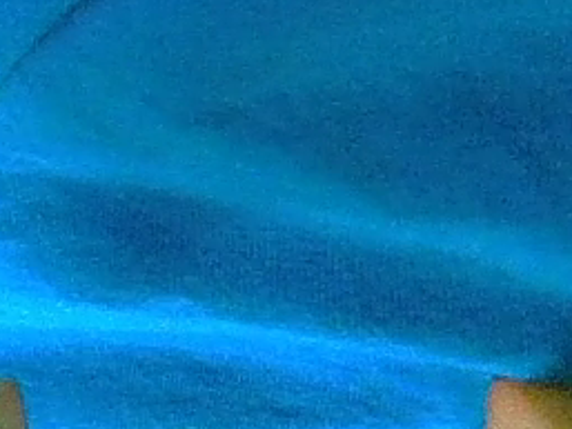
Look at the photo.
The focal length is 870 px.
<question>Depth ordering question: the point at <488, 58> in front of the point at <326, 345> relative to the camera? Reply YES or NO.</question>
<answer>YES</answer>
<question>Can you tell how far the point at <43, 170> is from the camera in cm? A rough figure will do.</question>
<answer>10</answer>
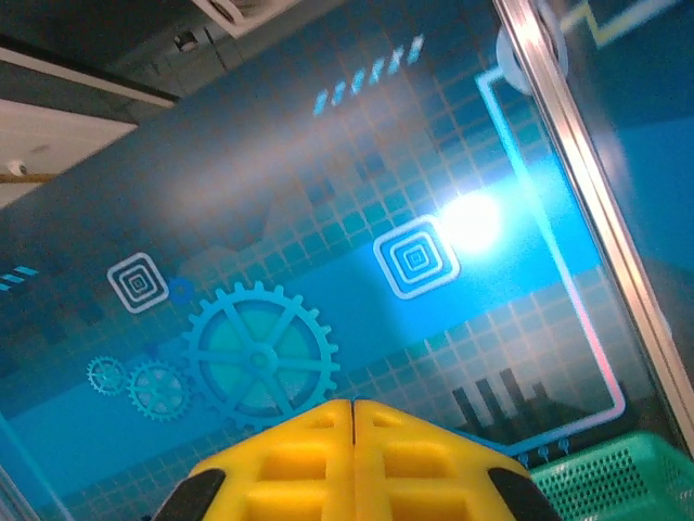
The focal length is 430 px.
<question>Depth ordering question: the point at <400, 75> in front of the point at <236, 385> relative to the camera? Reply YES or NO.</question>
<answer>YES</answer>
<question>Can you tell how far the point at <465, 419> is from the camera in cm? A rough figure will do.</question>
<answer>74</answer>
